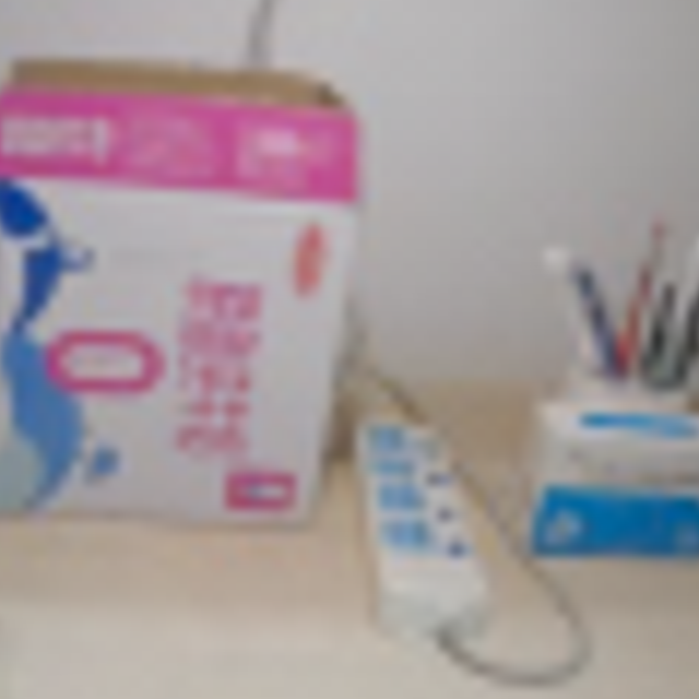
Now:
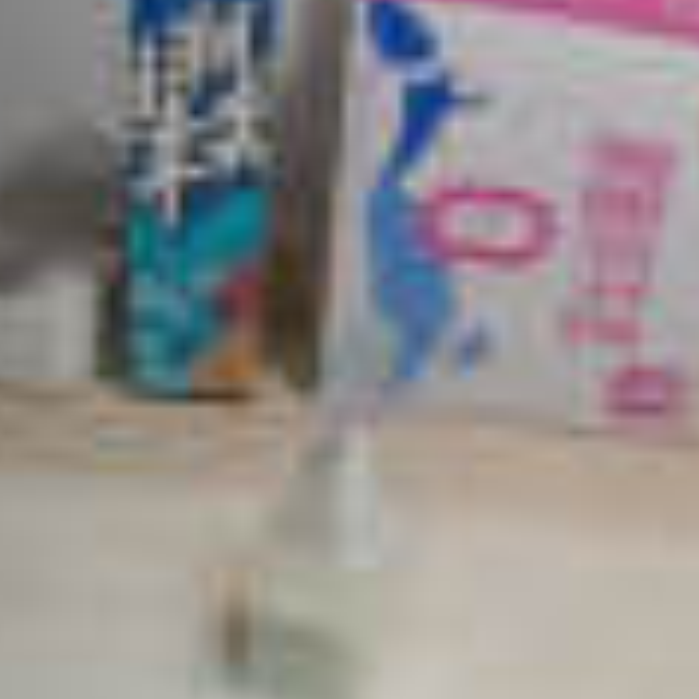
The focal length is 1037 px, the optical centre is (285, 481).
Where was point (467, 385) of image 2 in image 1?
[103, 492]
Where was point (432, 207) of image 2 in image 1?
[55, 350]
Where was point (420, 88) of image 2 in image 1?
[37, 255]
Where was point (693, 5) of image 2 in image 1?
[270, 165]
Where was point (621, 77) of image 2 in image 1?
[210, 233]
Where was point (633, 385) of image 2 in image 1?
[244, 485]
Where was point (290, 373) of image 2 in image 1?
out of view
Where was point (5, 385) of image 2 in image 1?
out of view
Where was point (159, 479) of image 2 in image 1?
out of view
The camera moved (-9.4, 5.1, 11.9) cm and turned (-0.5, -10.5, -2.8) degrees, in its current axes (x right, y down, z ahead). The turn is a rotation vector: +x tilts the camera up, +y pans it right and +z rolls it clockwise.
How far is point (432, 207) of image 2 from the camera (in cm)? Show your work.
Same point in image 1: (55, 350)
Lens distortion: too large to triangulate
Estimated depth ≈ 50.5 cm
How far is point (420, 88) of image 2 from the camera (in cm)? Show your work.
Same point in image 1: (37, 255)
Lens distortion: too large to triangulate
Estimated depth ≈ 47.4 cm
